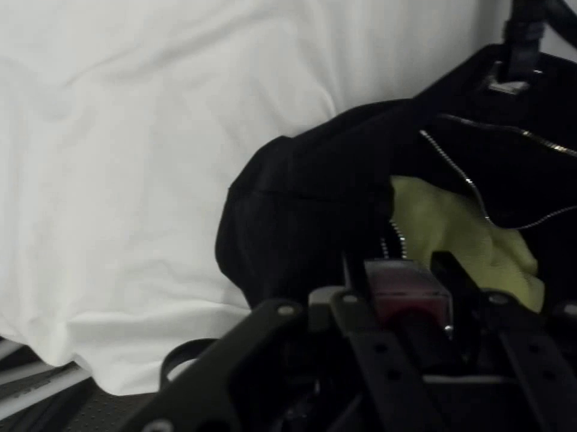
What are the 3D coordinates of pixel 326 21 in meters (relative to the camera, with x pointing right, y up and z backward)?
(0.028, 0.142, -0.320)

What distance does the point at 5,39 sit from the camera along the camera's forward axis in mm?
374

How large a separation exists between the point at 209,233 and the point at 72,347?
0.542 feet

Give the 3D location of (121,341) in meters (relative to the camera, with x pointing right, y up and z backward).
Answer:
(-0.145, -0.110, -0.396)

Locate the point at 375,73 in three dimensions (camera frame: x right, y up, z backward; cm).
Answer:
(6.4, 10.5, -32.1)

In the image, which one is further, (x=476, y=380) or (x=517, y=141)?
(x=517, y=141)

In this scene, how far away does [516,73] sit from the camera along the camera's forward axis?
0.206m

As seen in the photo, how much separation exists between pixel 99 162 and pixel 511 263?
33.1cm

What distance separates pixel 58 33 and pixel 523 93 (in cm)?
34.5

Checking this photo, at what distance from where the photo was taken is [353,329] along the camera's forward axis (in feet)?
0.350

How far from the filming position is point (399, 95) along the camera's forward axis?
32.1cm

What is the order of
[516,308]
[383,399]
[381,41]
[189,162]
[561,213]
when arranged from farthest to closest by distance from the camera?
[189,162] → [381,41] → [561,213] → [516,308] → [383,399]

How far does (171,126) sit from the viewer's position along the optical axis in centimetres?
36.0

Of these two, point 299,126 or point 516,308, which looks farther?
point 299,126

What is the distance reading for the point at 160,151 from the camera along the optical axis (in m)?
0.366

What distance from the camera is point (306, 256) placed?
187 mm

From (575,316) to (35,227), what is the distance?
41.3 cm

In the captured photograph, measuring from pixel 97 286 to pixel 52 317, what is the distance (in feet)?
0.179

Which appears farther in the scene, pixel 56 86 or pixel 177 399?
pixel 56 86

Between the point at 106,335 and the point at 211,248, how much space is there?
126 mm

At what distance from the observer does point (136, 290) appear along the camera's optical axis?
0.392m

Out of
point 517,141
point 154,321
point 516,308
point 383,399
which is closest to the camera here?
point 383,399

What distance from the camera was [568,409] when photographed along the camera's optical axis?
0.073m
